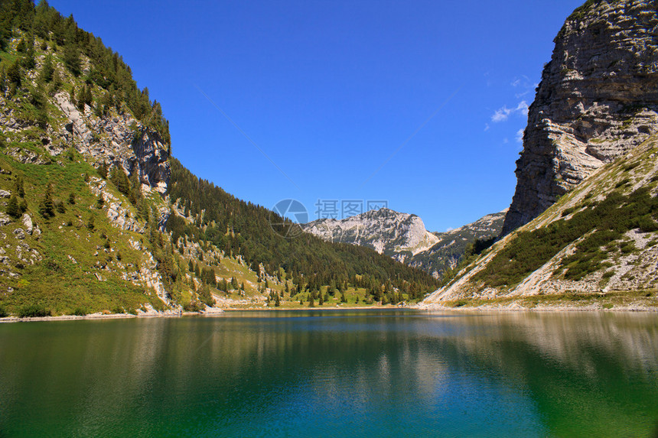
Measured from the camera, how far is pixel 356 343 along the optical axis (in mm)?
41562

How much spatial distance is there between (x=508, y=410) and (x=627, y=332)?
29.1 m

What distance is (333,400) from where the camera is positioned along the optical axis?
779 inches

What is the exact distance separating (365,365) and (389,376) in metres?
4.28

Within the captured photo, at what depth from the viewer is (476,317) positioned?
2704 inches

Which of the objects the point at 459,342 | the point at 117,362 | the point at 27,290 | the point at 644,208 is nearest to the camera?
the point at 117,362

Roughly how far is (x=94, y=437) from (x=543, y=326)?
51120 mm

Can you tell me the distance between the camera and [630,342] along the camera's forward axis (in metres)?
31.0

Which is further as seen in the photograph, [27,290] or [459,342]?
[27,290]

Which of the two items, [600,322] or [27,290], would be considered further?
[27,290]

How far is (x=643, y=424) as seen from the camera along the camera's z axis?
1484cm

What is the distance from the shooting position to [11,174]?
70.6 m

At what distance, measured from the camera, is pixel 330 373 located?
26047 millimetres

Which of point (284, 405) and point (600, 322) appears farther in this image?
point (600, 322)

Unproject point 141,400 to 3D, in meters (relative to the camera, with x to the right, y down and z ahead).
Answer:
(-10.67, 10.30, 19.48)

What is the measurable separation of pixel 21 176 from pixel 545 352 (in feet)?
312

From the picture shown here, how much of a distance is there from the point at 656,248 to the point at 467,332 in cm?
4255

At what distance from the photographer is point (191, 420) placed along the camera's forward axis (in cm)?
1666

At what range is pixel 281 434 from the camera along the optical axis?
15.1m

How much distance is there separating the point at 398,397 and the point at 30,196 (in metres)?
84.1

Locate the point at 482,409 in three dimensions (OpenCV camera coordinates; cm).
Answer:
(801, 995, 1791)

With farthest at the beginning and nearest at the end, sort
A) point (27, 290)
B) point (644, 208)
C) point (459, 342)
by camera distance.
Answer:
1. point (644, 208)
2. point (27, 290)
3. point (459, 342)

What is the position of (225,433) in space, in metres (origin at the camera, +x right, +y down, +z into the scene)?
(-4.60, 9.51, 15.23)
